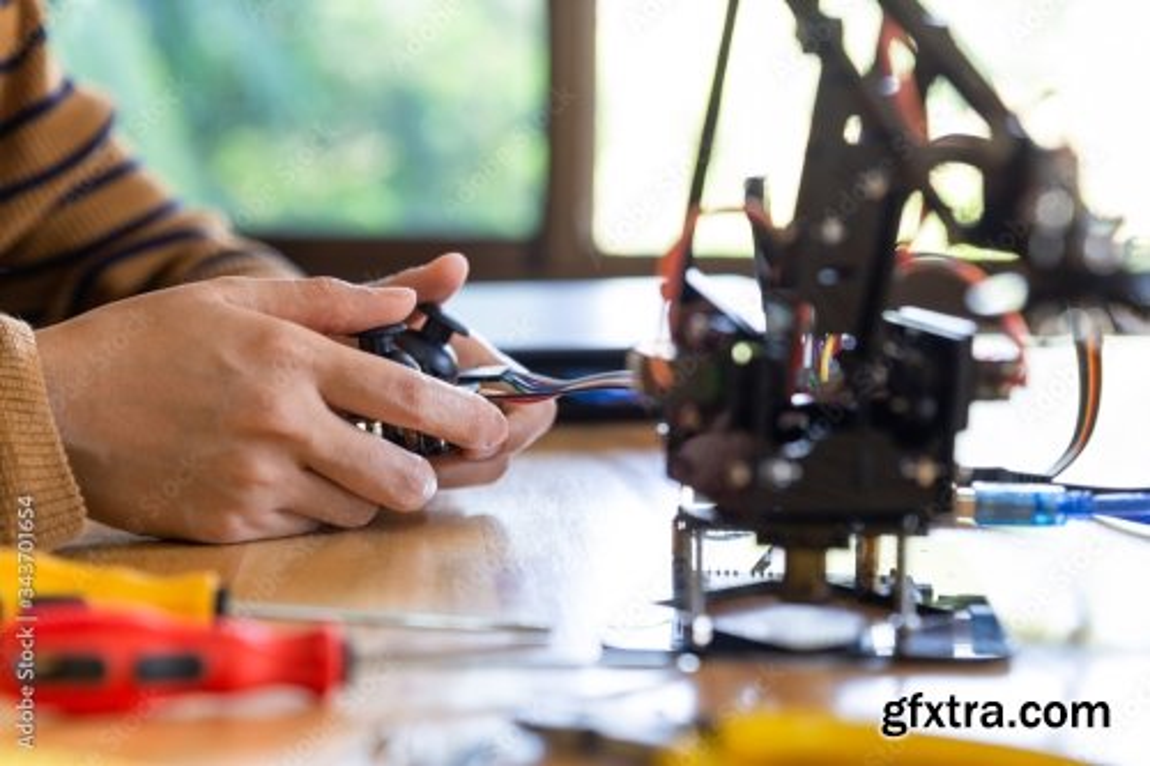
distance camera to pixel (210, 307) ... 86 centimeters
the black remote controller located at (419, 359) distance from viewpoint ... 89 centimeters
est. distance the metal rod located at (382, 617) to the black remote controller located at (419, 359) ... 16 centimeters
the metal rod located at (382, 617) camera depth ... 75 centimeters
distance camera to pixel (442, 433) ... 87 centimeters
pixel (817, 539) distance from lens ... 74 centimeters
